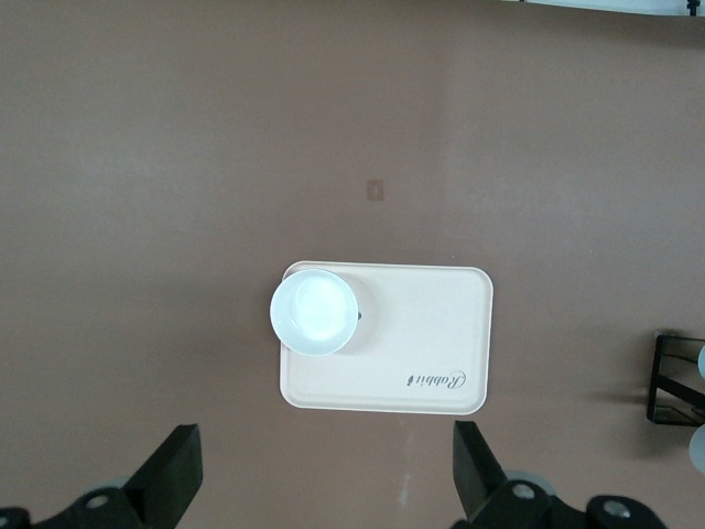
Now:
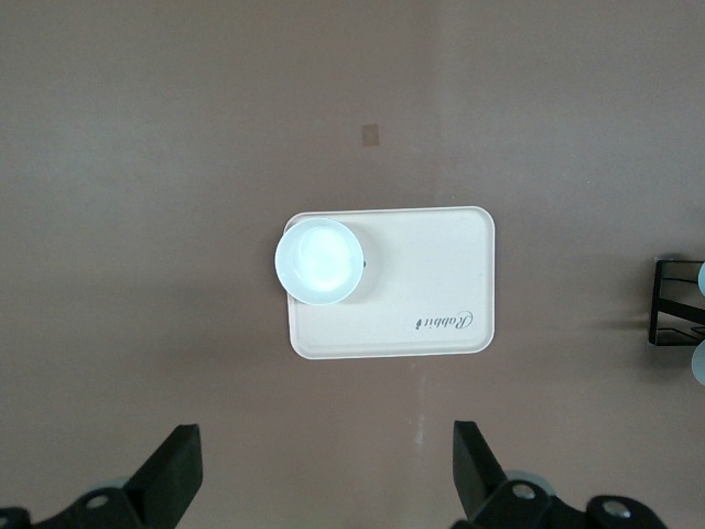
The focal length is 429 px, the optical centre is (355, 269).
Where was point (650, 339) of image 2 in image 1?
[648, 416]
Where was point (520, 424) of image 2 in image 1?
hidden
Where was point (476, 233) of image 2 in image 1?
[474, 294]
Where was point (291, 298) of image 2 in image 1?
[284, 345]
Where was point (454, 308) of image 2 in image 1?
[447, 367]
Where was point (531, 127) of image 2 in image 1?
[535, 193]
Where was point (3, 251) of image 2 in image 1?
[9, 275]
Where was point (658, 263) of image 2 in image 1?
[658, 338]
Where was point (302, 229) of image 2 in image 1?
[300, 278]
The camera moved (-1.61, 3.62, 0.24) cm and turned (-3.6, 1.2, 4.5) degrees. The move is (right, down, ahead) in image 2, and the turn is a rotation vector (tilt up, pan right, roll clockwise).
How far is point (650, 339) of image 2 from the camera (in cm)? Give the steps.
Same point in image 1: (648, 416)
Lens distortion: small
With the camera's turn undone = (648, 416) rotated by (3.6, -1.2, -4.5) degrees = (639, 363)
Disparity in y = 363 - 339 = 24 px
Pixels from centre = 363 - 269 = 94 px
Depth = (focal length × move down - pixels from centre × move ahead) / disparity = (429 × 3.62 - 94 × 0.24) / 24 = (1552.98 - 22.56) / 24 = 1530.42 / 24 = 63.8 cm
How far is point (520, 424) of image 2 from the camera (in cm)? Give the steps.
Same point in image 1: hidden, so can't triangulate
Depth ≈ 66.6 cm
